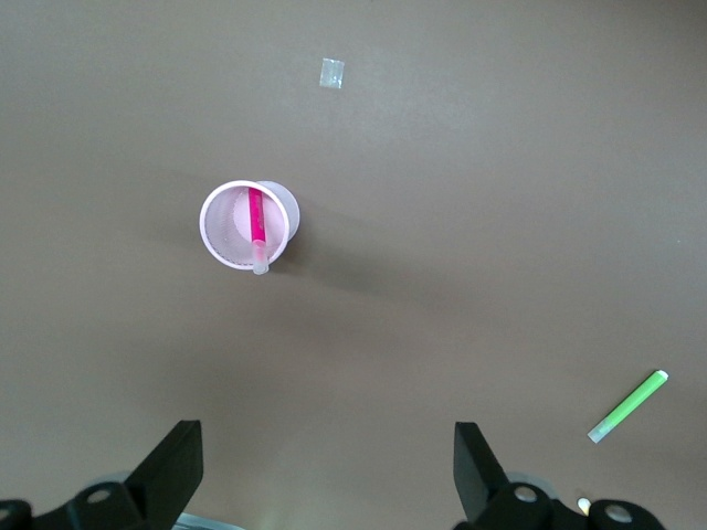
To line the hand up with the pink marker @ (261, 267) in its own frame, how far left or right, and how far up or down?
left: 86mm and up: 41mm
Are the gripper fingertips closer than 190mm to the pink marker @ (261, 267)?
no
